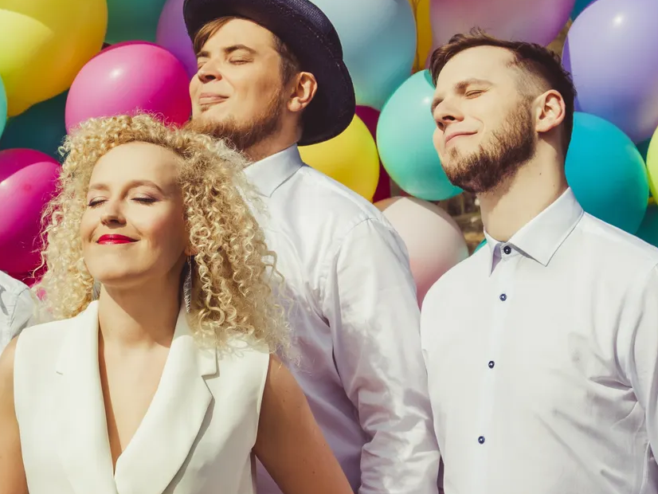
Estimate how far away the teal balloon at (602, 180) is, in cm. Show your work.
Endpoints: (576, 112), (635, 233)
Actual size ≈ 38.2 cm
Size in the image = √((635 − 576)² + (233 − 112)²) = 135 px
Focal length ≈ 1220 px
Distance from the camera = focal length × actual size ÷ size in the image = 1220 × 38.2 ÷ 135 = 345.2 cm
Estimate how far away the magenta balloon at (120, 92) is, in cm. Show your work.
Endpoints: (66, 95), (190, 95)
Actual size ≈ 35.3 cm
Size in the image = 190 − 66 = 124 px
Distance from the camera = focal length × actual size ÷ size in the image = 1220 × 35.3 ÷ 124 = 347.3 cm
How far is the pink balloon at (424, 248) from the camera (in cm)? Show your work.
Endpoints: (381, 201), (422, 300)
Actual size ≈ 31.6 cm
Size in the image = √((422 − 381)² + (300 − 201)²) = 107 px
Distance from the camera = focal length × actual size ÷ size in the image = 1220 × 31.6 ÷ 107 = 360.3 cm
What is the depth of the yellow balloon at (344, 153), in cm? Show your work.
Endpoints: (335, 136), (372, 200)
Actual size ≈ 22.2 cm
Size in the image = √((372 − 335)² + (200 − 136)²) = 74 px
Distance from the camera = focal length × actual size ÷ size in the image = 1220 × 22.2 ÷ 74 = 366.0 cm
